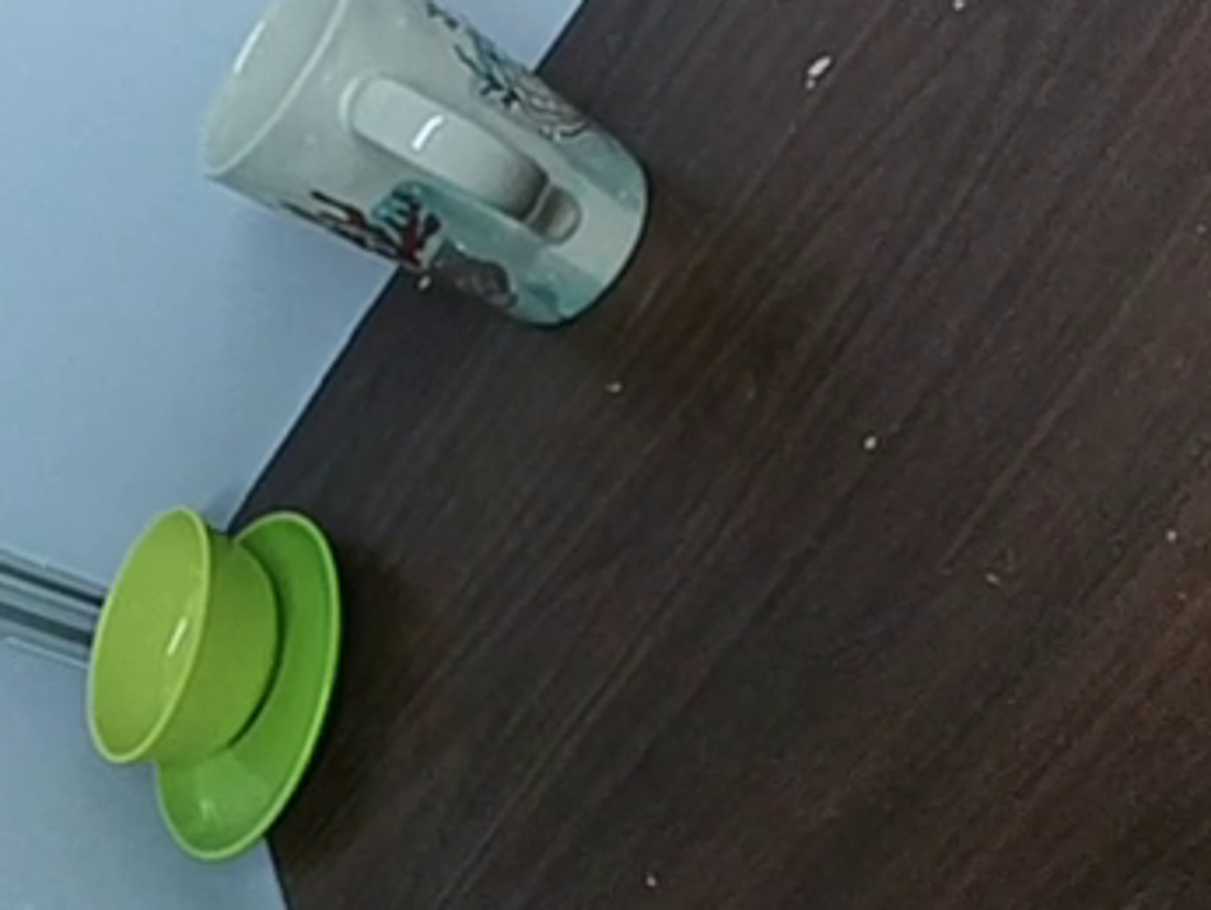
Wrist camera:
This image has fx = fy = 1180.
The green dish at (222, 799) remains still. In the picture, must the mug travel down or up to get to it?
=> down
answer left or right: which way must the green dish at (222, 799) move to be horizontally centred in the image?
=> right
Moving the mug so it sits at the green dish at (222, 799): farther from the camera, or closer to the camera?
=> farther
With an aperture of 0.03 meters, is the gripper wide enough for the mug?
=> no
